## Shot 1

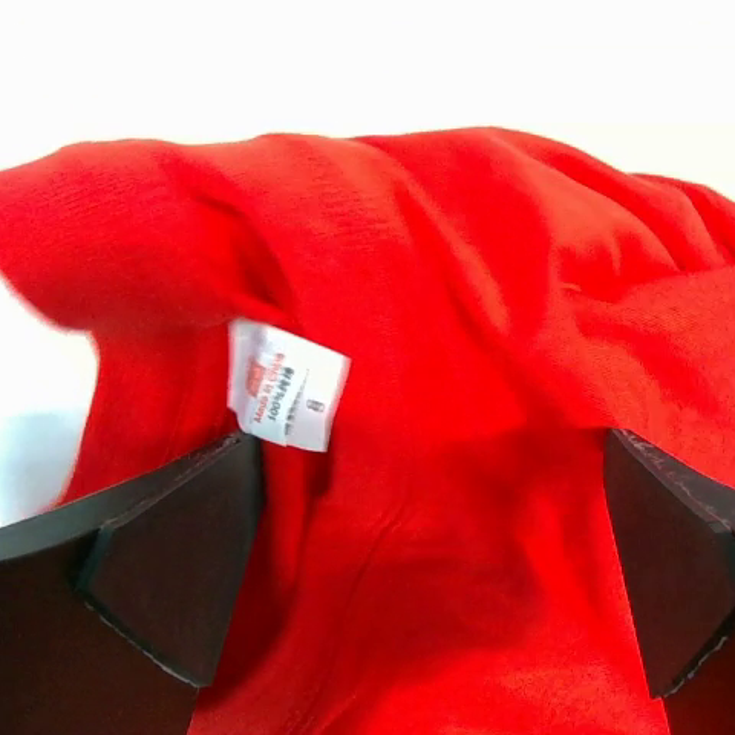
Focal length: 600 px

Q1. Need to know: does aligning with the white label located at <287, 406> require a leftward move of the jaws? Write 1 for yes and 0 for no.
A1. 1

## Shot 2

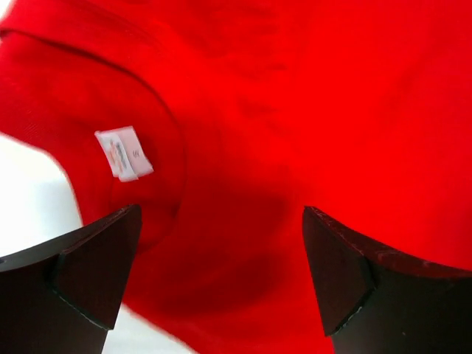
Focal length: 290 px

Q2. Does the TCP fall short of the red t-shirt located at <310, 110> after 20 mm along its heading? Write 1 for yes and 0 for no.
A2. 1

